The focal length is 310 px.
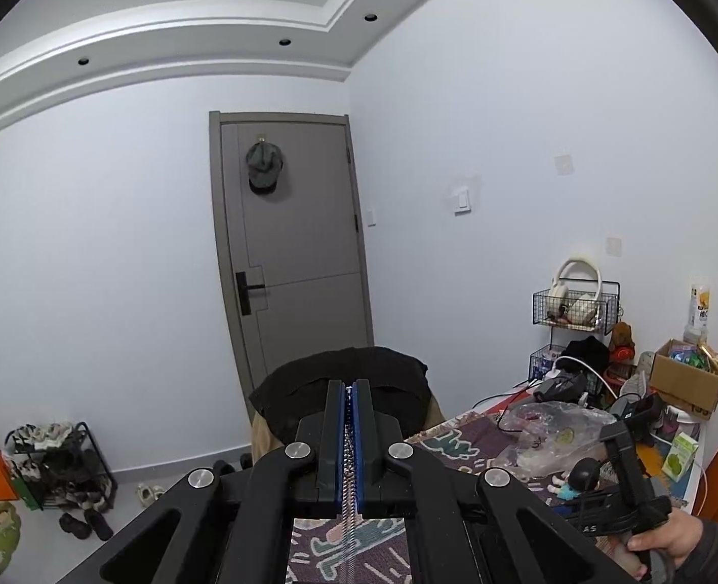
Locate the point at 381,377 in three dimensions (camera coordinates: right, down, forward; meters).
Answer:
(0.061, 0.232, 0.822)

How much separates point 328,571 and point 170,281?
152.3cm

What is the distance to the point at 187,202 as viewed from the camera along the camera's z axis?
4.688ft

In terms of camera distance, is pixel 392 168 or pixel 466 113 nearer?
pixel 466 113

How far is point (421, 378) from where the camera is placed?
0.862 m

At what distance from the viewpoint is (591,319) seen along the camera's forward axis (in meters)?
0.712

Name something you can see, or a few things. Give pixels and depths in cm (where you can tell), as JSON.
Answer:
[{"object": "grey door", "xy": [293, 259], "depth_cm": 174.8}, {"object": "silver chain", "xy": [350, 467]}]

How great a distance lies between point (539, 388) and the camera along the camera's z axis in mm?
626

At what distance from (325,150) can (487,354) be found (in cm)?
146.3

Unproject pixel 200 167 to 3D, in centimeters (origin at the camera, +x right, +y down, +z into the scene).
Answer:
(-84.9, -68.8, 143.7)

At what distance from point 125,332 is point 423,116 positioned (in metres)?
1.852

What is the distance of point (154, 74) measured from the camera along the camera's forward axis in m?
1.174

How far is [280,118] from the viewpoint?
1617 mm

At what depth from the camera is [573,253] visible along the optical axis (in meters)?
0.820

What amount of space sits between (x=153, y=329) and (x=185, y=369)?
0.935 feet

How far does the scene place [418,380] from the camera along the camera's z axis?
0.851 meters

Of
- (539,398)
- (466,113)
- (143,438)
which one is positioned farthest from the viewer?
(143,438)

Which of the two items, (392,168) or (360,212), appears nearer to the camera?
(392,168)
